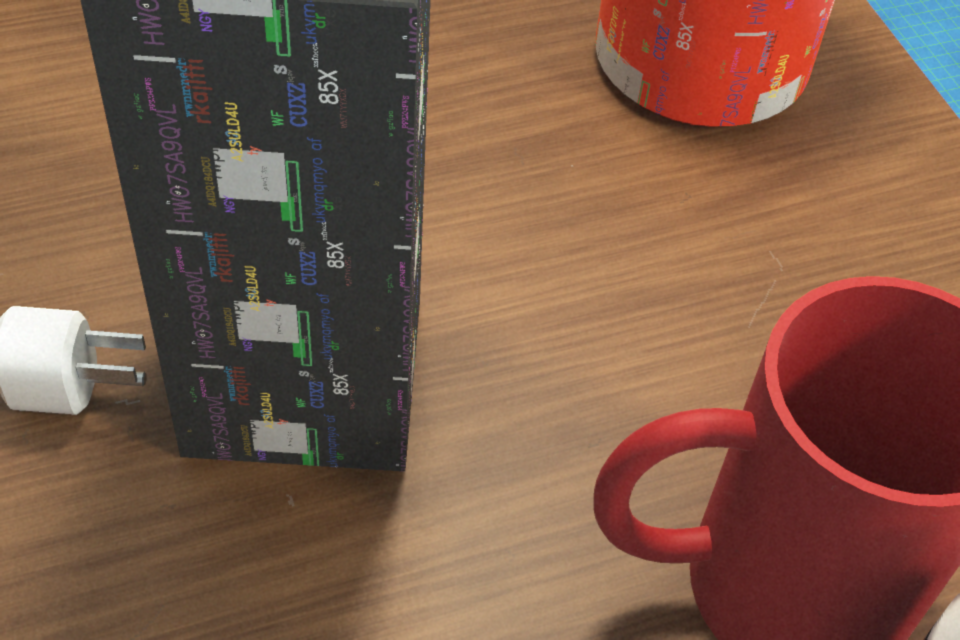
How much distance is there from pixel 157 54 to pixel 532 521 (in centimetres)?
19.6

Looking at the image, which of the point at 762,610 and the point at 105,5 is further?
the point at 762,610

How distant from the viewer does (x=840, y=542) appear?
33.6cm

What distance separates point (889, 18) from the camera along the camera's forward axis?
1580 millimetres

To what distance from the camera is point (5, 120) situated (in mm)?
520

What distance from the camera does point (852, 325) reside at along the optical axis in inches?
14.53

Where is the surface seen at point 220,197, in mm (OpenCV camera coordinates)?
(-64, -30, 336)

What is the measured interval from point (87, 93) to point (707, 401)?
26.7cm

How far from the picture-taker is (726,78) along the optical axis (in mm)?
512

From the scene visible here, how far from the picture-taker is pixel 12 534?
41.4 centimetres

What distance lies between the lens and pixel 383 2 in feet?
0.943

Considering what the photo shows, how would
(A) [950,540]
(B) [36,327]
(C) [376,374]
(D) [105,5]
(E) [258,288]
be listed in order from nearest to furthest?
(D) [105,5] → (A) [950,540] → (E) [258,288] → (C) [376,374] → (B) [36,327]

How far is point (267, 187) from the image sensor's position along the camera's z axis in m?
0.333

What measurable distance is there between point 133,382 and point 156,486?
0.109 feet

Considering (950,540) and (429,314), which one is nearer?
(950,540)

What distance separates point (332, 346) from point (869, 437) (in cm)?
16.1

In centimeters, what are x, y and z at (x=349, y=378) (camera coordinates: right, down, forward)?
(-3.8, 1.7, 39.5)
